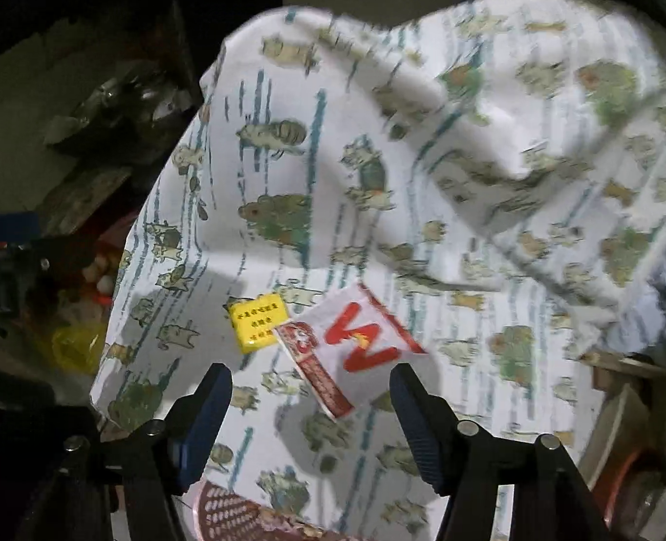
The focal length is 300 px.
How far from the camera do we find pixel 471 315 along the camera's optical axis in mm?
316

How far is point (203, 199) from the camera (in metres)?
0.272

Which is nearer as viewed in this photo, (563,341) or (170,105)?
(563,341)

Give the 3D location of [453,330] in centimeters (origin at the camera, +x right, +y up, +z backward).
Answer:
(13.2, -6.4, -30.5)

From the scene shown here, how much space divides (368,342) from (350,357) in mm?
25

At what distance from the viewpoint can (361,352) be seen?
289 millimetres

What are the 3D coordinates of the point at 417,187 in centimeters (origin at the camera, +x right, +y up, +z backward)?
(7.9, 7.8, -26.6)

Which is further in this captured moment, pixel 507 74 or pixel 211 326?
pixel 211 326

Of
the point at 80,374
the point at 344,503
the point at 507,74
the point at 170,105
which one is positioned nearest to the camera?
the point at 507,74

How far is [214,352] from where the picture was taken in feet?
0.936

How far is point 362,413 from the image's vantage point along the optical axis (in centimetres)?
25.3

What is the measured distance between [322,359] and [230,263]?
0.535ft

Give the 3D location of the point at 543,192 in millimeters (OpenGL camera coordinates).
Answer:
(208, 80, -237)

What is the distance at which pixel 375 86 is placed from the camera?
190 mm

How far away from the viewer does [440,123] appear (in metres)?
0.193

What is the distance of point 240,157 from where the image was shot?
22.1cm

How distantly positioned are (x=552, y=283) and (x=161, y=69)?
0.653m

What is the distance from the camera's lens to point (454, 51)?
198mm

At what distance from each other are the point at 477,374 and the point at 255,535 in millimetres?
444

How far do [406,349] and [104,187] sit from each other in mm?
627

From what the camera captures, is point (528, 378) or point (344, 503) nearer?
point (344, 503)

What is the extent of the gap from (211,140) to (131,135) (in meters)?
0.369

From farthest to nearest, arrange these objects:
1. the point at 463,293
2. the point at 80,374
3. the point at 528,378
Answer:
the point at 80,374 → the point at 463,293 → the point at 528,378
